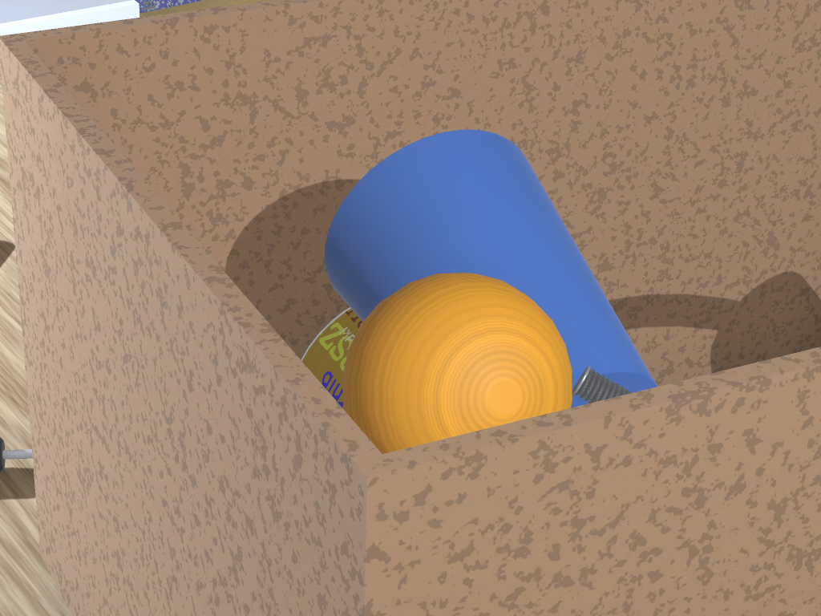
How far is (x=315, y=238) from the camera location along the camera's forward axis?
0.73 metres

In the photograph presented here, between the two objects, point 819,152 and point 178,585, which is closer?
point 178,585

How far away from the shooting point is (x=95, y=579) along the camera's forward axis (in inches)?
26.11

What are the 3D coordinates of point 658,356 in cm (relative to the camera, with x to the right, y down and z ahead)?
(11.3, 2.2, 84.0)

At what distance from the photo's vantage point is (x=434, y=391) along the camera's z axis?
0.51 meters

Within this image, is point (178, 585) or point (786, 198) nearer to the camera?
point (178, 585)

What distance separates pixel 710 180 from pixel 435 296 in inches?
12.29

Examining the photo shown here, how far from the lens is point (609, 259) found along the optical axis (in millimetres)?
801

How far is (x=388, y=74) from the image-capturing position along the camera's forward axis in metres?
0.71

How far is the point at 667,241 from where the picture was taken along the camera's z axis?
812 mm

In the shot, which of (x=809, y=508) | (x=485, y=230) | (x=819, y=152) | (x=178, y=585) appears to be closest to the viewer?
(x=809, y=508)

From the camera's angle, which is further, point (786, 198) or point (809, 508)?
point (786, 198)

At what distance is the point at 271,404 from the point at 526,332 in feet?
0.32

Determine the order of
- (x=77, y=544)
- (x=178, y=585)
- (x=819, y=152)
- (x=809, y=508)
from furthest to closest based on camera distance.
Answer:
1. (x=819, y=152)
2. (x=77, y=544)
3. (x=178, y=585)
4. (x=809, y=508)

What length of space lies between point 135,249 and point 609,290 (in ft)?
1.05

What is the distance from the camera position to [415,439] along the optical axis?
0.52m

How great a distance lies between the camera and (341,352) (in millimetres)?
680

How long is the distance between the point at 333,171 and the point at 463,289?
0.660 ft

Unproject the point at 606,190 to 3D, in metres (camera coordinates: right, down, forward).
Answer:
(0.083, -0.050, 0.783)

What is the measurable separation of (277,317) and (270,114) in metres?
0.09

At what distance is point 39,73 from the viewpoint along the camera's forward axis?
0.61m

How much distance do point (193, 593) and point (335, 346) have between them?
15.5 centimetres

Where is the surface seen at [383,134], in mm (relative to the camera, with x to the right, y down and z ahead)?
(-10, -68, 720)
